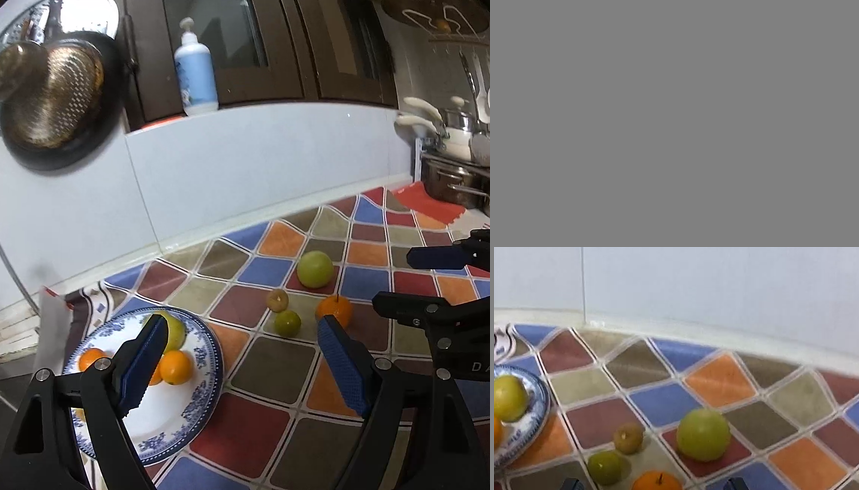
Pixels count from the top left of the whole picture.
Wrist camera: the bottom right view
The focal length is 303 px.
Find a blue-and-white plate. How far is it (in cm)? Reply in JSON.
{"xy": [540, 403], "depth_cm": 31.7}
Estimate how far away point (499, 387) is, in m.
0.285
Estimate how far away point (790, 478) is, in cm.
26.3
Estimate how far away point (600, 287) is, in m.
0.389
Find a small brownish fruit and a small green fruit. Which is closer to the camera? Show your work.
Small brownish fruit: at (628, 439), depth ≈ 27.2 cm
Small green fruit: at (606, 467), depth ≈ 24.4 cm
Depths: 24.4 < 27.2
Closer to the camera: small green fruit
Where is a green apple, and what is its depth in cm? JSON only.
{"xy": [506, 397], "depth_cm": 28.3}
